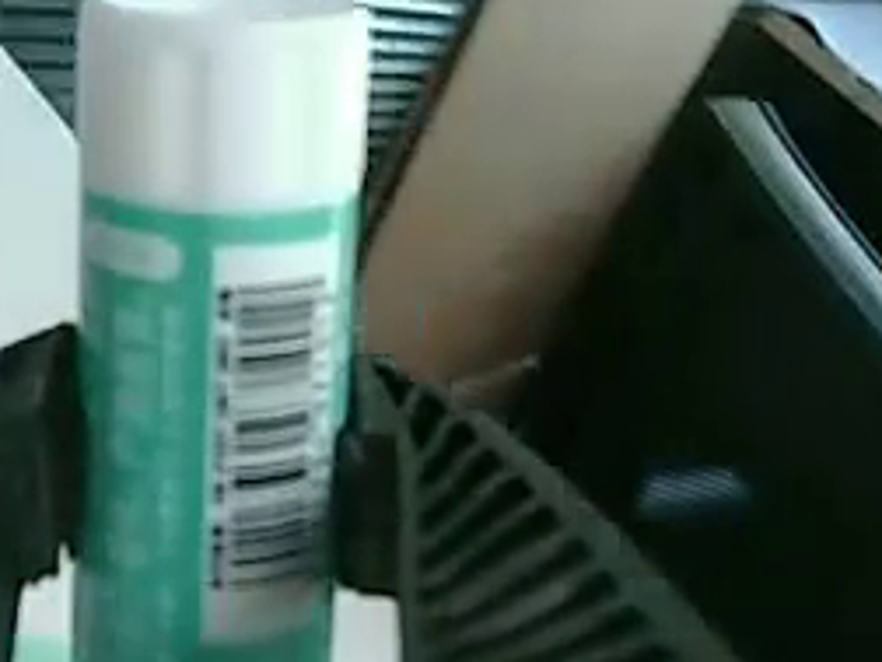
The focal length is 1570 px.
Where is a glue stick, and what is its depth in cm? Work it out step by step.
Pixel: (222, 134)
Opposite edges: (83, 477), (335, 480)
Apparent size = √((335 - 83)² + (480 - 477)²) = 252 px
Real size ≈ 2.0 cm
Depth = focal length × real size / apparent size = 1570 × 2.0 / 252 = 12.5 cm
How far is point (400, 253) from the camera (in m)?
1.413
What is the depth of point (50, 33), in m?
1.023
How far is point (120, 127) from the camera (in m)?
0.119
